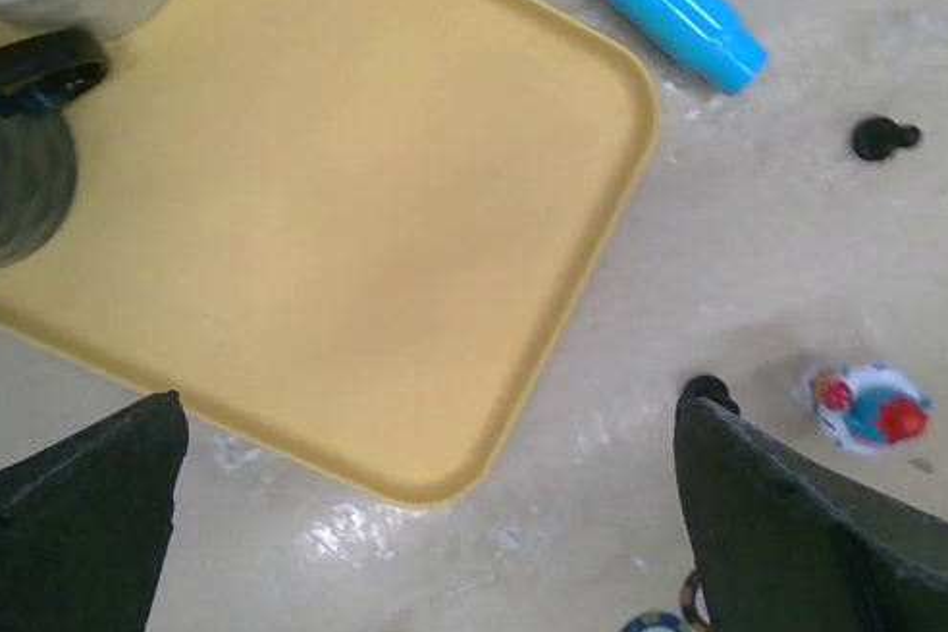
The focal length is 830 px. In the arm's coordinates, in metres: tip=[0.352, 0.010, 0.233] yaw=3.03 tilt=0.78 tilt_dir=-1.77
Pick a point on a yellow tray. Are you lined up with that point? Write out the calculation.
Yellow tray: at (367, 131)
Spot straight below the gripper: (406, 295)
Gap right in the image ≈ -0.017 m
Gap up in the image ≈ 0.071 m
Image right, in the arm's axes = (cos(yaw), sin(yaw)) = (cos(3.03), sin(3.03)) = (-0.994, 0.111)
Image up, in the arm's axes = (-sin(yaw), cos(yaw)) = (-0.111, -0.994)
Move = gap right · image right + gap up · image up = -0.017 · (-0.994, 0.111) + 0.071 · (-0.111, -0.994) = (0.009, -0.072) m
Target = tip + move = (0.352, 0.010) + (0.009, -0.072) = (0.361, -0.062) m
Length of the move = √(0.009² + (-0.072)²) = 0.073 m
Lined up (within 0.02 m)? 0.073 ≥ 0.02, so no
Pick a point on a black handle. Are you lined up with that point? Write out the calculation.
Black handle: at (43, 70)
Spot straight below the gripper: (406, 295)
Gap right in the image ≈ -0.128 m
Gap up in the image ≈ 0.085 m
Image right, in the arm's axes = (cos(yaw), sin(yaw)) = (cos(3.03), sin(3.03)) = (-0.994, 0.111)
Image up, in the arm's axes = (-sin(yaw), cos(yaw)) = (-0.111, -0.994)
Move = gap right · image right + gap up · image up = -0.128 · (-0.994, 0.111) + 0.085 · (-0.111, -0.994) = (0.118, -0.099) m
Target = tip + move = (0.352, 0.010) + (0.118, -0.099) = (0.470, -0.089) m
Length of the move = √(0.118² + (-0.099)²) = 0.154 m
Lined up (within 0.02 m)? 0.154 ≥ 0.02, so no
